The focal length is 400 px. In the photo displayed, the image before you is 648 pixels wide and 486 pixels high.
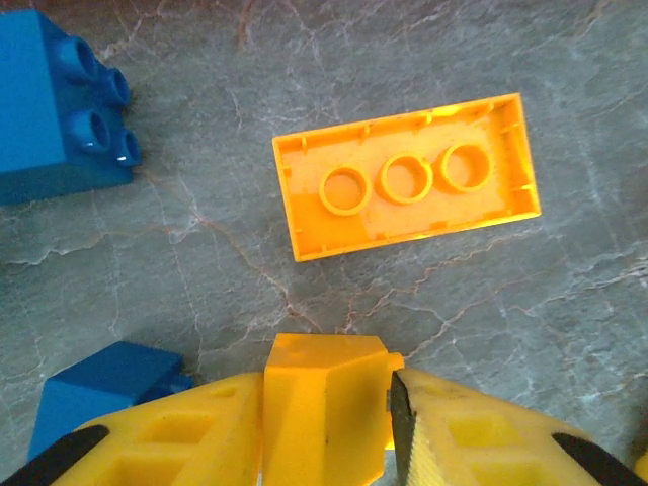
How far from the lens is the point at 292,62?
0.112 metres

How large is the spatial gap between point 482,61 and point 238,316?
0.101 metres

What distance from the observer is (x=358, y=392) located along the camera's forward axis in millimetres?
89

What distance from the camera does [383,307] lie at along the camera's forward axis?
0.114 m

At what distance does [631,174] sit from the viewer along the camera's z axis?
0.376 feet

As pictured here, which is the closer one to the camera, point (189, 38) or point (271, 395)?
point (271, 395)

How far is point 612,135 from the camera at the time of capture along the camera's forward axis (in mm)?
114

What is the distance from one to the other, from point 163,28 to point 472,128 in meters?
0.090

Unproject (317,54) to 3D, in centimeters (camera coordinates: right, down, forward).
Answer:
(0.0, -5.4, 11.2)

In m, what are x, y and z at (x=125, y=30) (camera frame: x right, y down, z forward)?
(-0.055, -0.060, 0.111)

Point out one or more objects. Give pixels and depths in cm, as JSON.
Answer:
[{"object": "table", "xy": [253, 304], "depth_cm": 11.3}]

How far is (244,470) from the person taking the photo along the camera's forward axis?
79mm

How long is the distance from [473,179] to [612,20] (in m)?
0.065

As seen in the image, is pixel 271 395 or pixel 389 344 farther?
pixel 389 344

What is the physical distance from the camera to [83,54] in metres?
0.089

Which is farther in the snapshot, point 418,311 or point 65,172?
point 418,311

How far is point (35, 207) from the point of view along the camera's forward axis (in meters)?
0.112

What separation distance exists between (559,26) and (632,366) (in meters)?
0.101
